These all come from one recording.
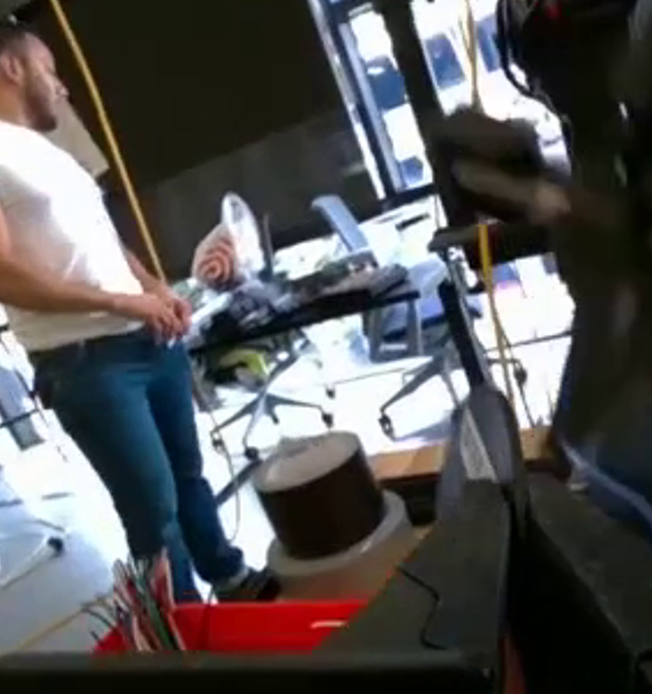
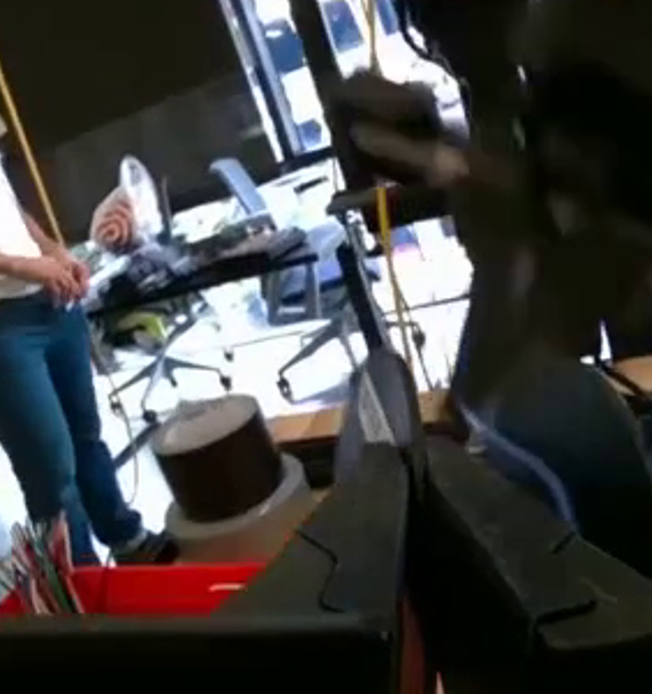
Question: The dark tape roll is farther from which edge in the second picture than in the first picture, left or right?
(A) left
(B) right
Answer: (B)

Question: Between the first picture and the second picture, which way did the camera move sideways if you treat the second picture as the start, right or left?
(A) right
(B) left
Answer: (B)

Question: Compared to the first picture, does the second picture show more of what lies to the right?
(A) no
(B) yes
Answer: (B)

